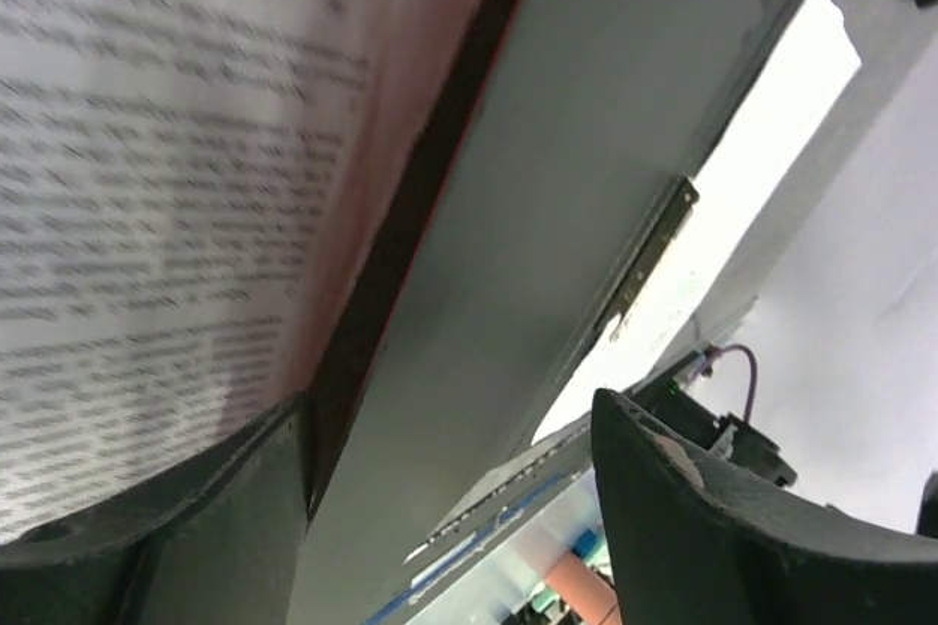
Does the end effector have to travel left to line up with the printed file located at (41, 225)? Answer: yes
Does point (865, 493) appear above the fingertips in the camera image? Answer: no
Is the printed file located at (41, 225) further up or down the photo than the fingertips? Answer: up
